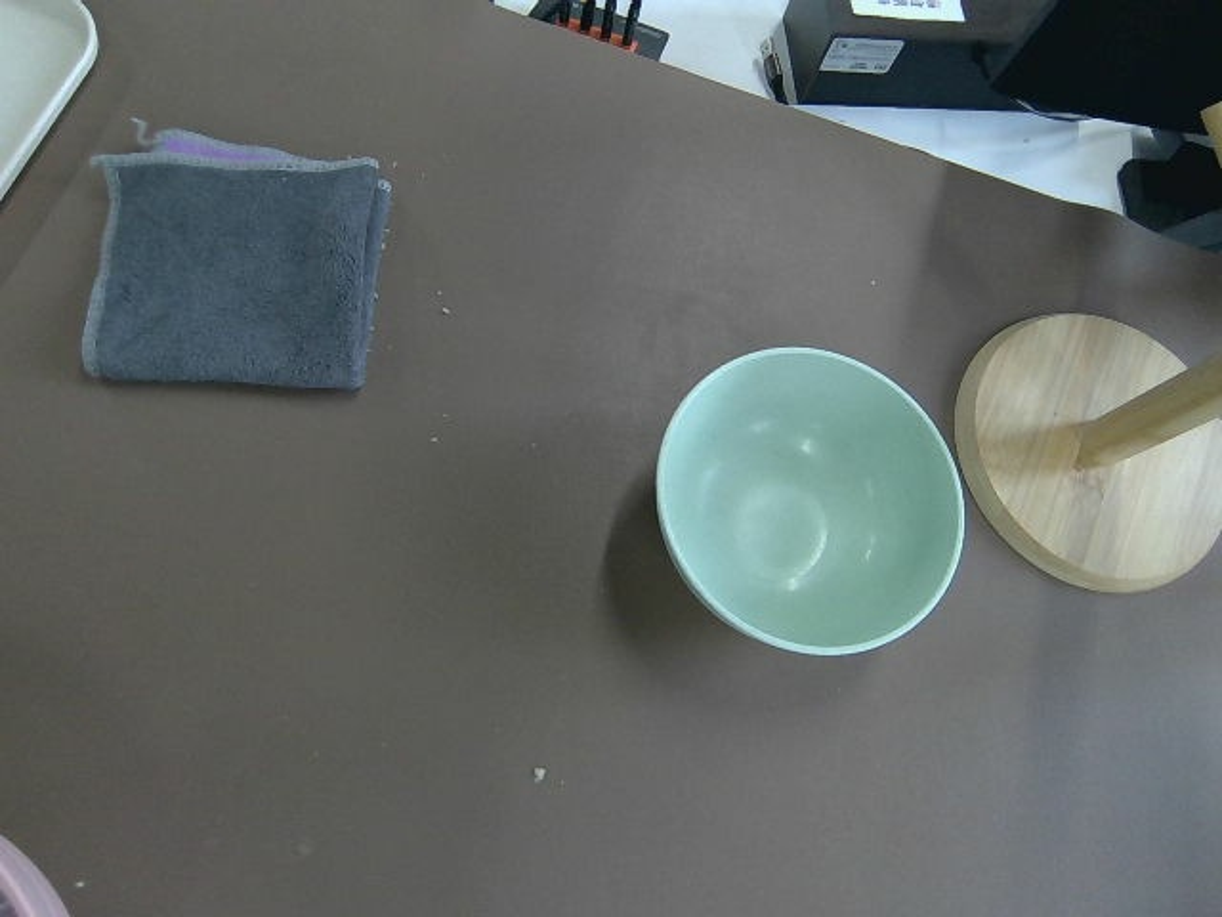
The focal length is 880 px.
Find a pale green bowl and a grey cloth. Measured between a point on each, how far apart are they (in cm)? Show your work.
Pale green bowl: pixel (812, 495), depth ≈ 41.8 cm
Grey cloth: pixel (239, 262), depth ≈ 42.1 cm
Offset across the image ≈ 29.4 cm
Depth offset = 42.1 − 41.8 = 0.3 cm
Straight-line distance = √(offset across the image² + depth offset²) = √(29.4² + 0.3²) = 29.4 cm
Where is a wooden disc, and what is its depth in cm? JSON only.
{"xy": [1127, 526], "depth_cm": 43.9}
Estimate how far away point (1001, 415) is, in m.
0.45
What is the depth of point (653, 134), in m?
0.49
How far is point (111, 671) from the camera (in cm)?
36.4
